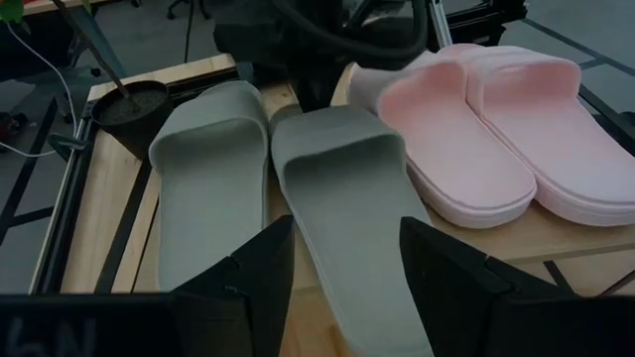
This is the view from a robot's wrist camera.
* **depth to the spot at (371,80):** 32 cm
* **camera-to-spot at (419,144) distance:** 27 cm
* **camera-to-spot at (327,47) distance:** 24 cm
